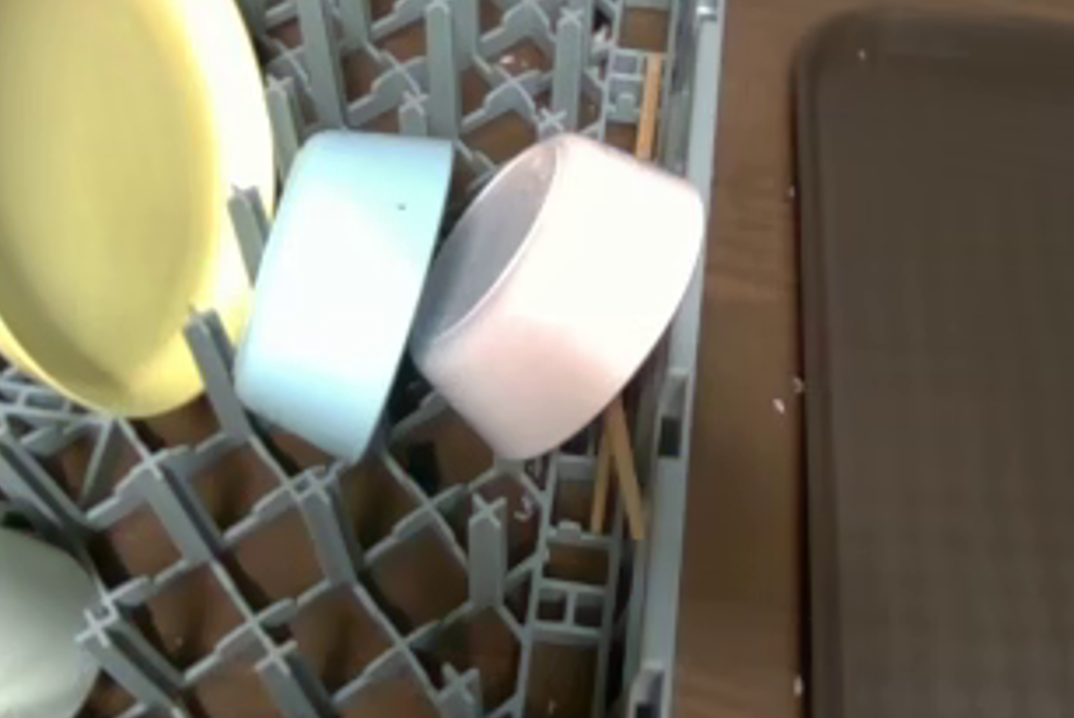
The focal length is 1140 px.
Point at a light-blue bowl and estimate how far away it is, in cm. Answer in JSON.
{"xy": [369, 180], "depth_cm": 35.5}
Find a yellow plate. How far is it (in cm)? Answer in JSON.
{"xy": [82, 89], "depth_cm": 39.1}
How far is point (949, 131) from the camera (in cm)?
54.6
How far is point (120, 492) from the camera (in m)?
0.43
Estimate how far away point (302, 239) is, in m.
0.35
